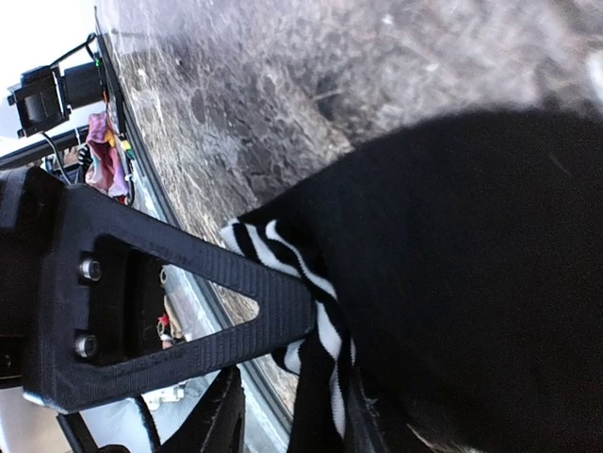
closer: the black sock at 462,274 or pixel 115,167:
The black sock at 462,274.
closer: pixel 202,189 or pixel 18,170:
Pixel 18,170.
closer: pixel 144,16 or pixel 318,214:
Pixel 318,214.
